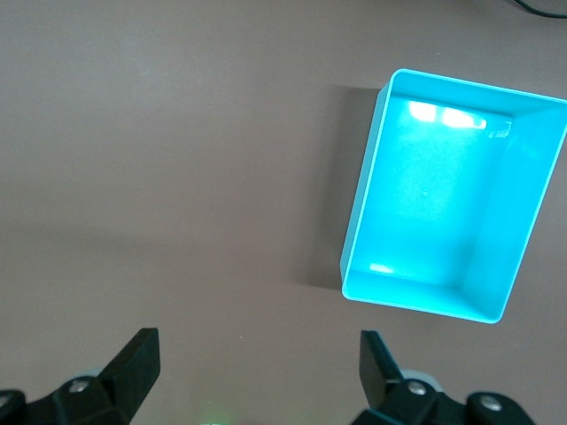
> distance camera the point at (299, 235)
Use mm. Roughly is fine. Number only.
587
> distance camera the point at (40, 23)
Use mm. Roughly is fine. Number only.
526
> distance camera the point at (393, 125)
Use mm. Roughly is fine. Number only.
548
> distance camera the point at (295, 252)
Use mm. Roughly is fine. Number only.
593
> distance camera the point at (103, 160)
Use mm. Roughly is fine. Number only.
566
